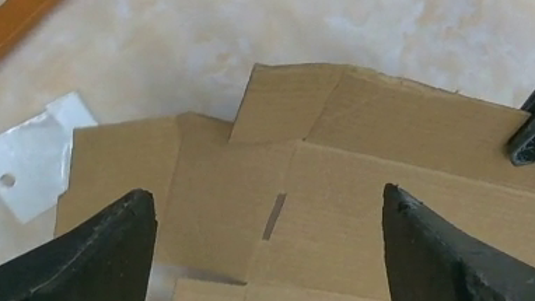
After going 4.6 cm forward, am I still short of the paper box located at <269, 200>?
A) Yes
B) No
A
